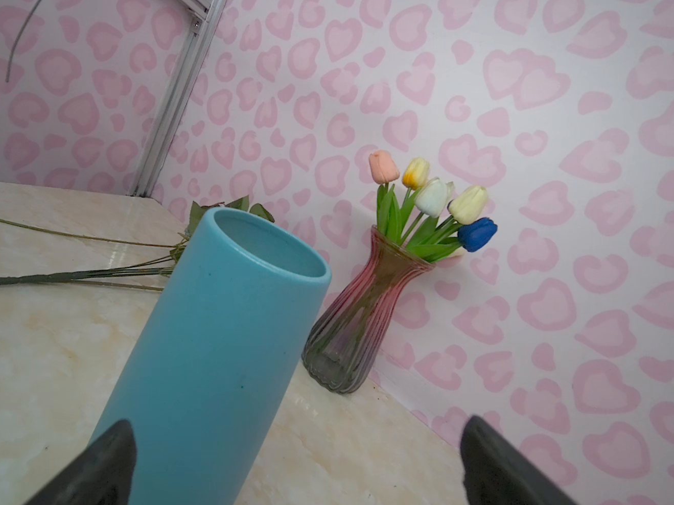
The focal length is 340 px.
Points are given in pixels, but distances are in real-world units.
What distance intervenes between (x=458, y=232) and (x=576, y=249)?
0.199 meters

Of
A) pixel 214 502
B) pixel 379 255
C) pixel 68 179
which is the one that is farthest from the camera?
pixel 68 179

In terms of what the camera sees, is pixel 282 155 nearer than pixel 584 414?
No

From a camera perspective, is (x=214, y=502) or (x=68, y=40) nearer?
(x=214, y=502)

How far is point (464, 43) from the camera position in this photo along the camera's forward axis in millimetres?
569

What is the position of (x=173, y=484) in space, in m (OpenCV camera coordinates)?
(-0.079, 0.105, 0.159)

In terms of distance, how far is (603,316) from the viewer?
20.65 inches

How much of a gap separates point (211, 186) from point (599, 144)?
0.669 meters

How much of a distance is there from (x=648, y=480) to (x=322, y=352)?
1.499 ft

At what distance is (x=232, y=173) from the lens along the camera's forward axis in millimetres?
706

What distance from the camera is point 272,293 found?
147 mm

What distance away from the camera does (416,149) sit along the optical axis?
594 millimetres

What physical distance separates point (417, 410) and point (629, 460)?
0.892 feet

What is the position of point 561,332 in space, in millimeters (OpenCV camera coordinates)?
(319, 107, 540)

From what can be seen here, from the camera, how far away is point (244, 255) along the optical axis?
0.143m

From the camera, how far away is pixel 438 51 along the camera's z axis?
22.85 inches

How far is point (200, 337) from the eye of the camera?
147mm

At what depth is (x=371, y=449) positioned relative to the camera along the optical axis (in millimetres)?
439

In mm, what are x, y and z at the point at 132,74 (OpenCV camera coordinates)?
(-409, -334, 631)

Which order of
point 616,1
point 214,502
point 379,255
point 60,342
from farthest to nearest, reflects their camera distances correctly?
point 616,1 > point 379,255 > point 60,342 > point 214,502

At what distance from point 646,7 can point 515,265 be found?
0.359 metres

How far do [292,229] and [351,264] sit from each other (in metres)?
0.133

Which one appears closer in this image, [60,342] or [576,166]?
[60,342]
